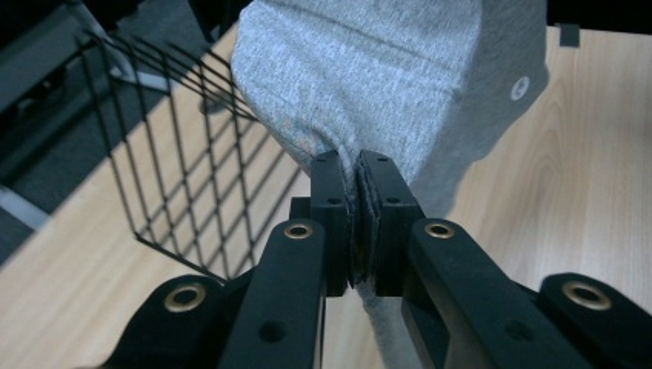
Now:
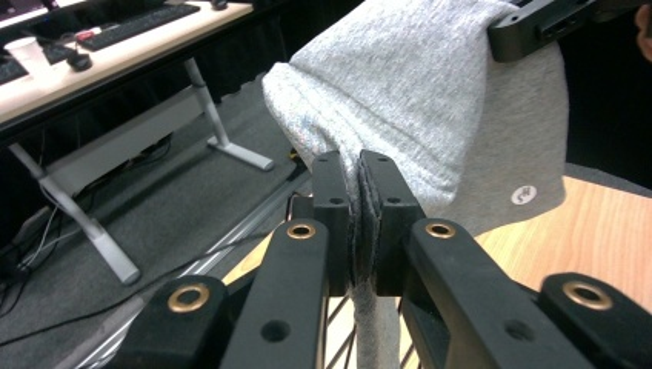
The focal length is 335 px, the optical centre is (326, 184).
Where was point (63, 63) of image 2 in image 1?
out of view
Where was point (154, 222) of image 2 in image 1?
[67, 170]
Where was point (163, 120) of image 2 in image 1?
[41, 52]
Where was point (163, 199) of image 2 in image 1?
[72, 144]
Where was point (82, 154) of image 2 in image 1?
out of view
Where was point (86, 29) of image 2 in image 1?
out of view
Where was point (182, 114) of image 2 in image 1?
[64, 42]
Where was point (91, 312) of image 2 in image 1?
hidden
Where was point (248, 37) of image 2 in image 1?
out of view
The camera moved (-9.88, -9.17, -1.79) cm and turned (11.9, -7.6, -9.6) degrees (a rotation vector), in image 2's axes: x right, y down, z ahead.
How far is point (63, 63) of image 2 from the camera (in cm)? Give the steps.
Same point in image 1: out of view, so can't triangulate
Depth by eye: about 99.9 cm
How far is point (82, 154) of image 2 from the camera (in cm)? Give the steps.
Same point in image 1: out of view, so can't triangulate
Depth by eye: about 130.8 cm
